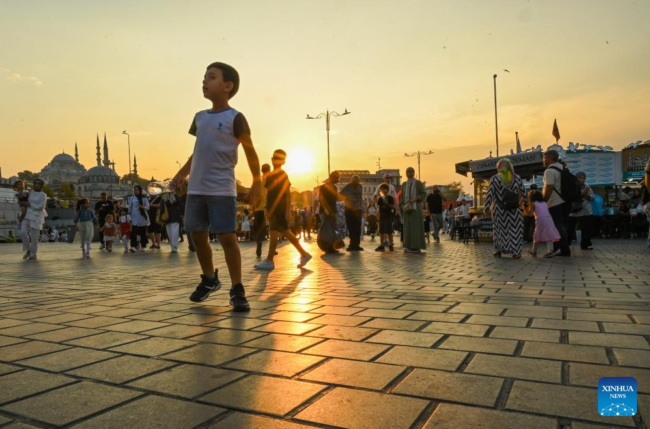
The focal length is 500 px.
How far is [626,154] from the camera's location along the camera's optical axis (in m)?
30.0

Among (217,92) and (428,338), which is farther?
(217,92)

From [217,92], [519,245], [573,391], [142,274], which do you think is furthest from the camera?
[519,245]

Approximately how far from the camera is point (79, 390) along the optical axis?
201cm

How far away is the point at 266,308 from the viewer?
3.92 meters

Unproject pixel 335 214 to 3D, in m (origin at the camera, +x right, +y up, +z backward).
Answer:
(0.24, 0.01, -11.30)

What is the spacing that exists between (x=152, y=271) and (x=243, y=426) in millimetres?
6443

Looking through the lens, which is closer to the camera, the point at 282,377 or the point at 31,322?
the point at 282,377

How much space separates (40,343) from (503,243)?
8023 mm

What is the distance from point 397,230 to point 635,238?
445 inches

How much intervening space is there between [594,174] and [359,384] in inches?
1176

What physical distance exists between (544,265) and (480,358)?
579 centimetres

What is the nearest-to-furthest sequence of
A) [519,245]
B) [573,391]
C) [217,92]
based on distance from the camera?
[573,391]
[217,92]
[519,245]

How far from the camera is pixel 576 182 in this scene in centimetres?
927

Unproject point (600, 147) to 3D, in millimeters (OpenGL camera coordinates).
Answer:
(15405, 3729, -27953)

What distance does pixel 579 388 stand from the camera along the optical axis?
191 cm

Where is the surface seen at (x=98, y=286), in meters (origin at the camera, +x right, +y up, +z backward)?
(-2.56, -0.82, -5.67)

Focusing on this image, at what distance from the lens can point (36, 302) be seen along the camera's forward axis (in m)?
4.41

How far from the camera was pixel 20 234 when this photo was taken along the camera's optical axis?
1158 centimetres

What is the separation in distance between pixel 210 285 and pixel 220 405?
98.3 inches

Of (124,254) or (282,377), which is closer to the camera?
(282,377)

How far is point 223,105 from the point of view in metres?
4.14

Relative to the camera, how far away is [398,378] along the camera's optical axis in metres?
2.10
